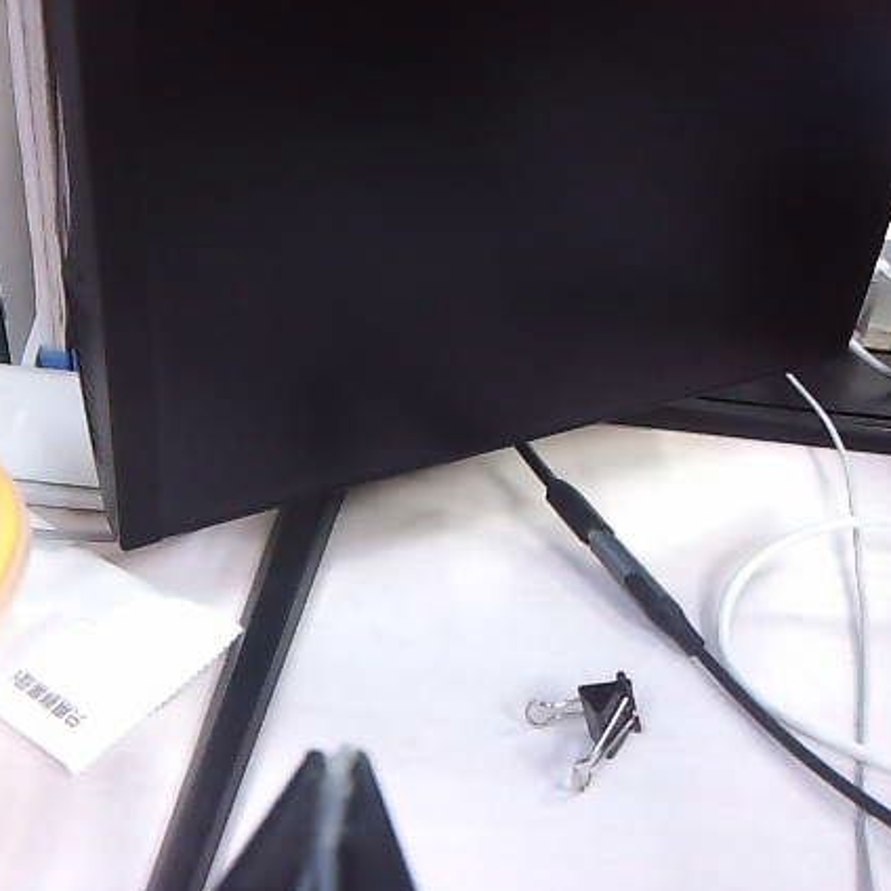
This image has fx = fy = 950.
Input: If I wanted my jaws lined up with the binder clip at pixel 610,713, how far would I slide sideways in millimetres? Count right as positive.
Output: 63
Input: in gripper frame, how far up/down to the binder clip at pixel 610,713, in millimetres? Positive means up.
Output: -153
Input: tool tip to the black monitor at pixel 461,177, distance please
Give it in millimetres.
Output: 236
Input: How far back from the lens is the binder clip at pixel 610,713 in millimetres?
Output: 302
